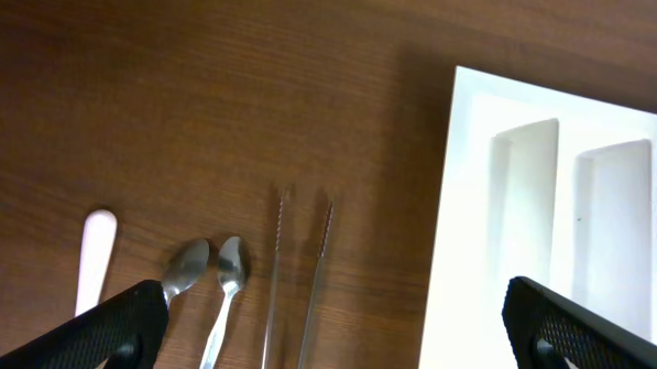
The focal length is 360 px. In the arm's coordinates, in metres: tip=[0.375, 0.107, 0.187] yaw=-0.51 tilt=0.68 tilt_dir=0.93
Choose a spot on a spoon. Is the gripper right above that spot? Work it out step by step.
Spoon: at (184, 271)
Going straight down, the gripper lands at: (309, 266)
Offset right in the picture ≈ -0.093 m
Offset up in the picture ≈ -0.003 m
Picture right, in the arm's axes = (cos(yaw), sin(yaw)) = (cos(-0.51), sin(-0.51)) = (0.873, -0.488)
Picture up, in the arm's axes = (-sin(yaw), cos(yaw)) = (0.488, 0.873)
Move = offset right × picture right + offset up × picture up = -0.093 × (0.873, -0.488) + (-0.003) × (0.488, 0.873) = (-0.083, 0.043) m
New position = tip + move = (0.375, 0.107) + (-0.083, 0.043) = (0.292, 0.150) m
Distance to move = √((-0.083)² + 0.043²) = 0.093 m
Lined up (within 0.02 m)? 0.093 ≥ 0.02, so no
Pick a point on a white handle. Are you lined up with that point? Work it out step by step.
White handle: at (100, 221)
Going straight down, the gripper lands at: (309, 266)
Offset right in the picture ≈ -0.160 m
Offset up in the picture ≈ 0.033 m
Picture right, in the arm's axes = (cos(yaw), sin(yaw)) = (cos(-0.51), sin(-0.51)) = (0.873, -0.488)
Picture up, in the arm's axes = (-sin(yaw), cos(yaw)) = (0.488, 0.873)
Move = offset right × picture right + offset up × picture up = -0.160 × (0.873, -0.488) + 0.033 × (0.488, 0.873) = (-0.124, 0.107) m
New position = tip + move = (0.375, 0.107) + (-0.124, 0.107) = (0.251, 0.214) m
Distance to move = √((-0.124)² + 0.107²) = 0.164 m
Lined up (within 0.02 m)? 0.164 ≥ 0.02, so no
